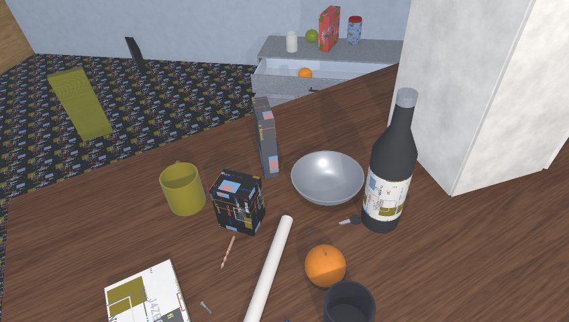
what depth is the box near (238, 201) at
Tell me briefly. 62.9cm.
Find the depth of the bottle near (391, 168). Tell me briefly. Looks like 56.3cm.
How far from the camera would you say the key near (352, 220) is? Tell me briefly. Somewhere near 70.7cm.
